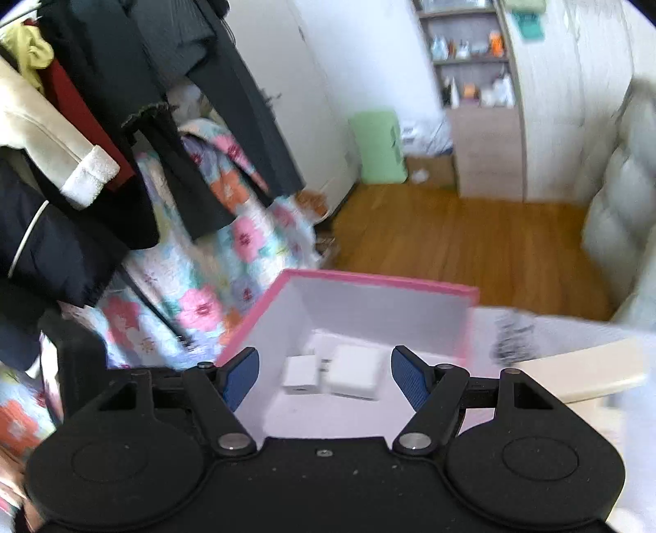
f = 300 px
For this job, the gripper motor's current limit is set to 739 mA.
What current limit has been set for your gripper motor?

My gripper motor's current limit is set to 739 mA.

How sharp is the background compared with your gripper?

Softer and slightly blurry

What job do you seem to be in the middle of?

I seem to be sorting white chargers into or out of an open box with a pink rim.

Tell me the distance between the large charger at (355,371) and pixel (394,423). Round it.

I get 7cm.

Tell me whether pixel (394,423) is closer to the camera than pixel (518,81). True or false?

true

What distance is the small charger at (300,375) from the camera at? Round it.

34cm, roughly.

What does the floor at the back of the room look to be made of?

Wood or wood-look laminate

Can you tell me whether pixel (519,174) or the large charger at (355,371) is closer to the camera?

the large charger at (355,371)

